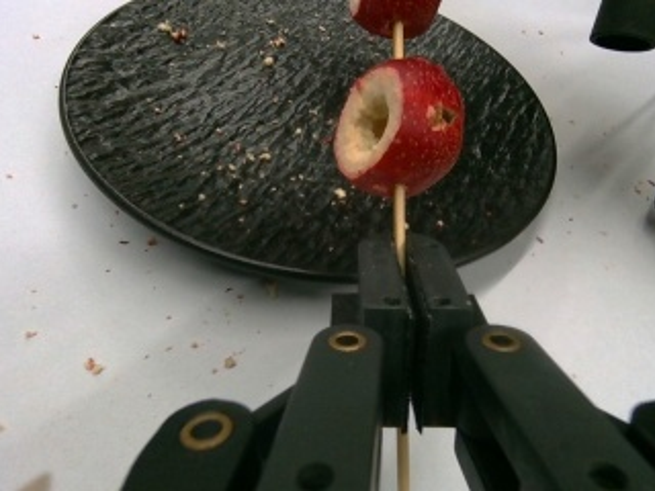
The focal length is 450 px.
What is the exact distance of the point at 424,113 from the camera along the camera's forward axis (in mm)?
85

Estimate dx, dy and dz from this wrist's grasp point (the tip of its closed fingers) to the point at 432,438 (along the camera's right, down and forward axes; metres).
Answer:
(0.014, 0.047, 0.010)

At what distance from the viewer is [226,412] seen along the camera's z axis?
0.201ft

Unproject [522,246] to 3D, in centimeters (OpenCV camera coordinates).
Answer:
(8.2, 0.0, 18.2)

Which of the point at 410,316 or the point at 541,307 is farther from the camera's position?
the point at 541,307

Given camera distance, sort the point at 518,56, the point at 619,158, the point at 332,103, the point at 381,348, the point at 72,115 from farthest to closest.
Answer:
1. the point at 518,56
2. the point at 619,158
3. the point at 332,103
4. the point at 72,115
5. the point at 381,348

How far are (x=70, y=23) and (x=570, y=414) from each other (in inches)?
11.06

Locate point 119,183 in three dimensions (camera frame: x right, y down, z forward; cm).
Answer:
(-6.7, -2.0, 14.6)

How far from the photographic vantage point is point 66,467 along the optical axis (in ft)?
0.381

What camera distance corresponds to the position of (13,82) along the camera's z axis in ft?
0.665

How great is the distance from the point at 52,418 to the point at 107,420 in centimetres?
1.4

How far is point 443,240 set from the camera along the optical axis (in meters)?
0.153

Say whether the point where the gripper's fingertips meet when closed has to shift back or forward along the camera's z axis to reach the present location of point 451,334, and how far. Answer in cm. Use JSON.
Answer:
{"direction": "back", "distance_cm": 3.7}

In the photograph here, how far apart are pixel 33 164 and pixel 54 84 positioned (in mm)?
52

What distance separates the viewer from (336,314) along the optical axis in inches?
3.43

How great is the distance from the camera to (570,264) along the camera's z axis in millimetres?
180

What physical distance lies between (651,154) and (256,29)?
0.228m

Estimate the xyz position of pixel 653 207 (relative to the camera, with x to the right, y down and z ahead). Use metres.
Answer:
(0.162, -0.019, 0.210)

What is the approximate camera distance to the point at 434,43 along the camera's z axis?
244 mm

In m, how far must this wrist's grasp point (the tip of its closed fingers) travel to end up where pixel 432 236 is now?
0.049

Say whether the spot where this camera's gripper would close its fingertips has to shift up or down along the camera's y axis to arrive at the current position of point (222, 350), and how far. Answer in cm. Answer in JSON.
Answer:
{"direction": "down", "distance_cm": 2.5}

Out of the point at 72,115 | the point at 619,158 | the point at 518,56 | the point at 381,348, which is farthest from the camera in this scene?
the point at 518,56

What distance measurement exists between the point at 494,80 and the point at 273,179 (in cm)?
13.3

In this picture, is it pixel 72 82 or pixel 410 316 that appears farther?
pixel 72 82

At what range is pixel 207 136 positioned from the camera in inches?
7.14

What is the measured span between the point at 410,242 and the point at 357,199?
7.4 cm

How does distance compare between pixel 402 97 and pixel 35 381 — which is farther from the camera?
pixel 35 381
